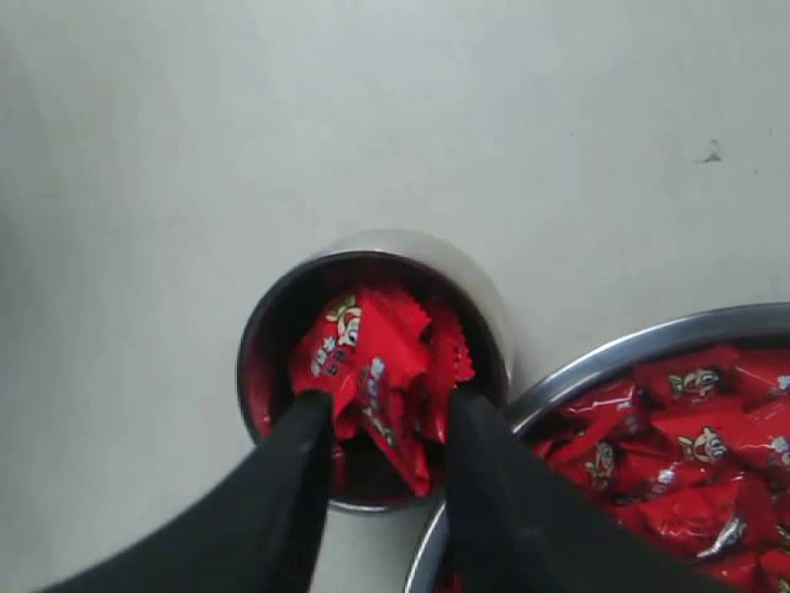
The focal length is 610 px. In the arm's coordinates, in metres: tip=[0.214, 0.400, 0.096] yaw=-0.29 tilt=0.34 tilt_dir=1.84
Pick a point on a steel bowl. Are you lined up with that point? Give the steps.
Steel bowl: pixel (760, 321)
Where the gripper would land: (407, 398)
Offset right in the image ≈ 0.095 m
Offset up in the image ≈ 0.016 m
Image right, in the arm's axes = (cos(yaw), sin(yaw)) = (cos(-0.29), sin(-0.29)) = (0.958, -0.286)
Image up, in the arm's axes = (-sin(yaw), cos(yaw)) = (0.286, 0.958)
Move = offset right × image right + offset up × image up = 0.095 × (0.958, -0.286) + 0.016 × (0.286, 0.958) = (0.096, -0.012) m
New position = tip + move = (0.214, 0.400) + (0.096, -0.012) = (0.310, 0.388) m
Length of the move = √(0.096² + (-0.012)²) = 0.097 m
Lined up (within 0.02 m)? 0.097 ≥ 0.02, so no
